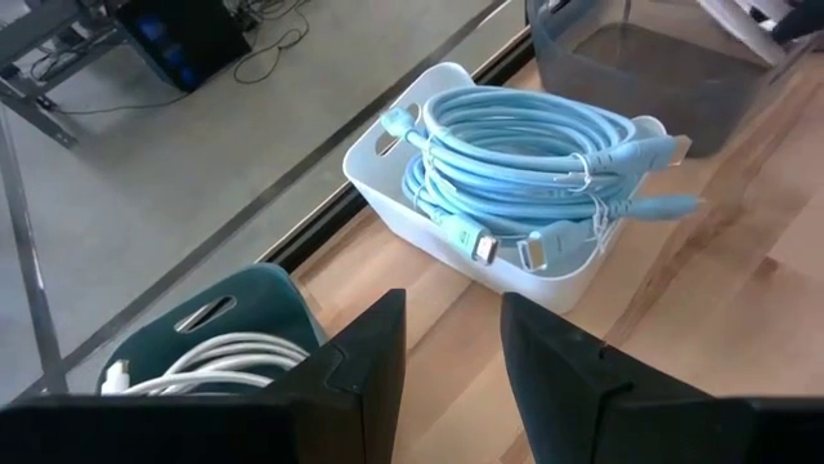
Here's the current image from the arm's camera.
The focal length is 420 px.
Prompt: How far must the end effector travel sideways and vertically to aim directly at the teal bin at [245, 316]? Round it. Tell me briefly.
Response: 14 cm to the left and 11 cm down, roughly.

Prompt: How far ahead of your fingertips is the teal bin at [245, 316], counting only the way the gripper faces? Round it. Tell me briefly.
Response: Roughly 18 cm.

